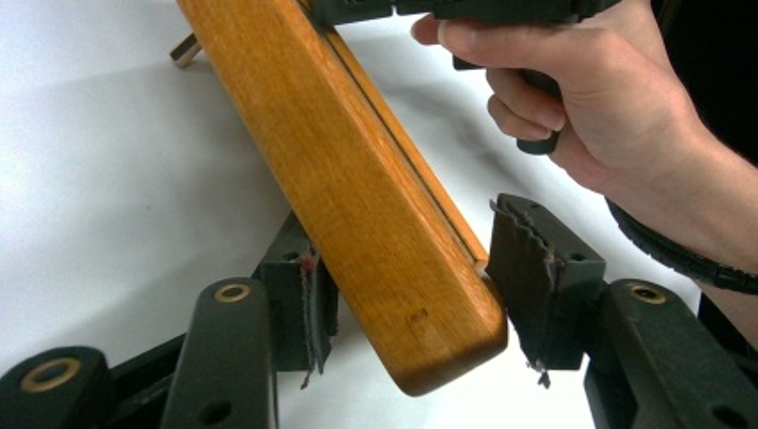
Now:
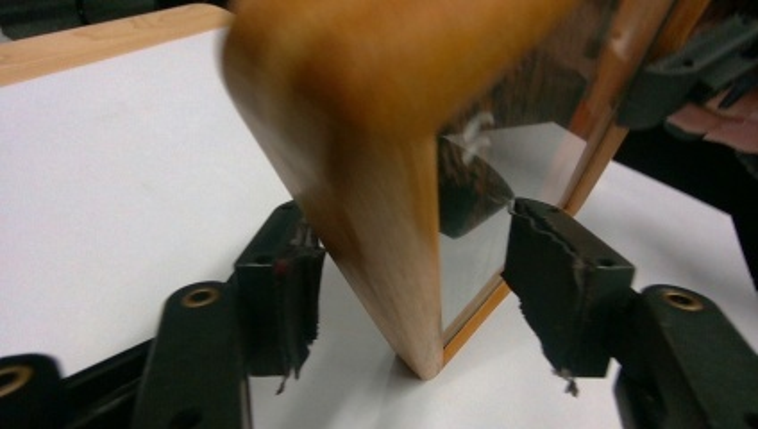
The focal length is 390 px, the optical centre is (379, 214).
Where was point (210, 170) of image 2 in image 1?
out of view
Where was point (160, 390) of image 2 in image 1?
on the gripper
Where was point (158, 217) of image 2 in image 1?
out of view
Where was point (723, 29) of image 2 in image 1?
moved
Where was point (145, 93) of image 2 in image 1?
out of view
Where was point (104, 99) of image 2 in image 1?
out of view
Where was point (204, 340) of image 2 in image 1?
on the gripper
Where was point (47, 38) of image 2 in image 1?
out of view
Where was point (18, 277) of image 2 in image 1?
out of view
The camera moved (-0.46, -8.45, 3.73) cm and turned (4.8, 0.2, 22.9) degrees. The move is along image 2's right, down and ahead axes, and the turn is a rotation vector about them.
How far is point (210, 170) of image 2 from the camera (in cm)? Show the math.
Match in image 1: out of view, so can't triangulate
Depth ≈ 23.4 cm
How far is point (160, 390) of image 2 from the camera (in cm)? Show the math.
Match in image 1: it moves with the camera, so can't triangulate
Depth ≈ 5.1 cm
